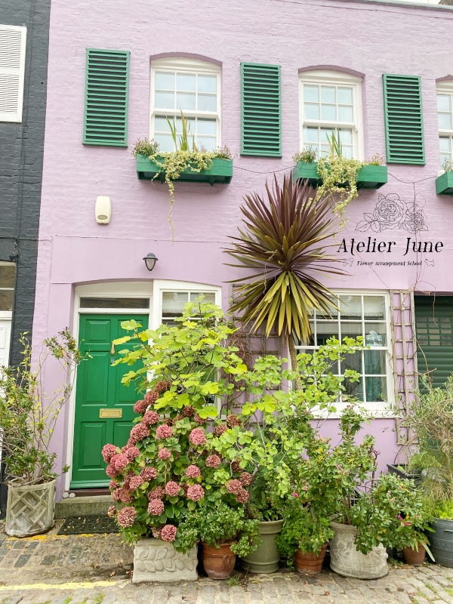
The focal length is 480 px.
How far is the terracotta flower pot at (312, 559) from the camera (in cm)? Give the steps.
Edge pixels: (294, 555), (325, 555)
Real size: about 27.5 cm
Apparent size = 325 - 294 = 31 px
Depth = focal length * real size / apparent size = 480 * 27.5 / 31 = 425.8 cm
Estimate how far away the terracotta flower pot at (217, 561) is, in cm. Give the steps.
Edge pixels: (221, 544), (221, 579)
Real size: about 30.6 cm
Apparent size = 579 - 544 = 35 px
Depth = focal length * real size / apparent size = 480 * 30.6 / 35 = 419.7 cm
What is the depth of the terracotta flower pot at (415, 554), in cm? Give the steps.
Edge pixels: (402, 553), (425, 553)
Real size: about 21.5 cm
Apparent size = 425 - 402 = 23 px
Depth = focal length * real size / apparent size = 480 * 21.5 / 23 = 448.7 cm
